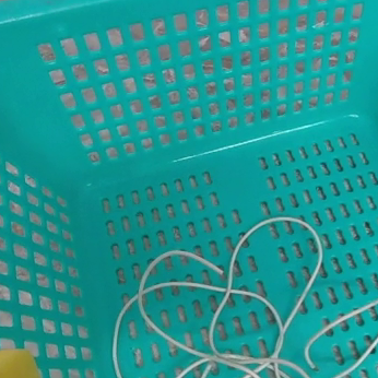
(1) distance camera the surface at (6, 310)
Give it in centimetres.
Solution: 17 cm
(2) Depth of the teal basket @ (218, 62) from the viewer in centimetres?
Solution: 23 cm
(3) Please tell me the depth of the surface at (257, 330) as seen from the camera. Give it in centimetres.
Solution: 22 cm
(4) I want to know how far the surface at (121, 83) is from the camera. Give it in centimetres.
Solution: 23 cm
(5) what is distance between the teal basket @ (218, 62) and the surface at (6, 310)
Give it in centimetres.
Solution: 15 cm
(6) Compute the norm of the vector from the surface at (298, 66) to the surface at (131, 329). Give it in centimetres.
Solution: 17 cm
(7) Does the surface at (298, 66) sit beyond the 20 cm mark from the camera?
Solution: yes
